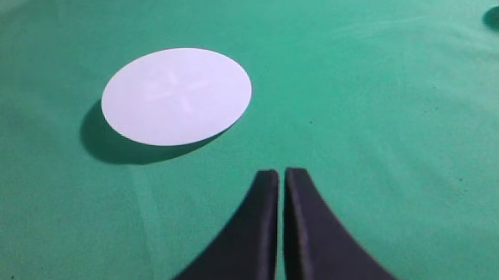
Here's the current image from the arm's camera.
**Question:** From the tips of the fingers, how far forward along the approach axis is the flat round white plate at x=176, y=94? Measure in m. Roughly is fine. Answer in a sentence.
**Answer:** Ignoring sideways offset, the flat round white plate at x=176, y=94 is ahead of the fingertips along the approach axis by 0.22m.

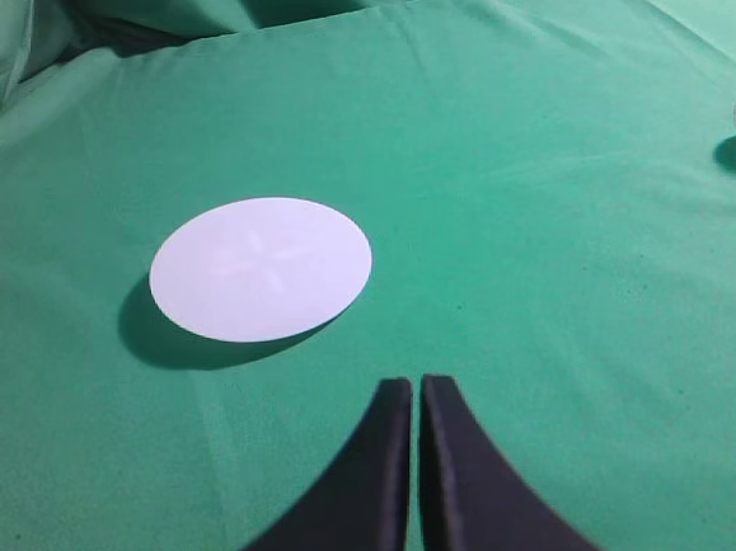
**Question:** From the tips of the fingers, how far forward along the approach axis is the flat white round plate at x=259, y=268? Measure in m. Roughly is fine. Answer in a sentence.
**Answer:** Ignoring sideways offset, the flat white round plate at x=259, y=268 is ahead of the fingertips along the approach axis by 0.22m.

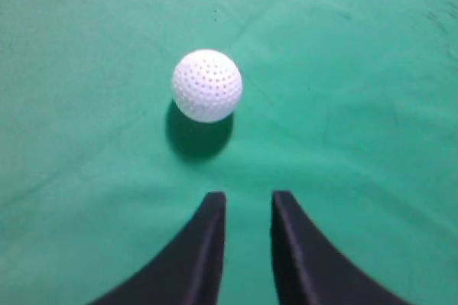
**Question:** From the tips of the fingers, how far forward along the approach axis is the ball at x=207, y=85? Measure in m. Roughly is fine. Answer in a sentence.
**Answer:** Ignoring sideways offset, the ball at x=207, y=85 is ahead of the fingertips along the approach axis by 0.09m.

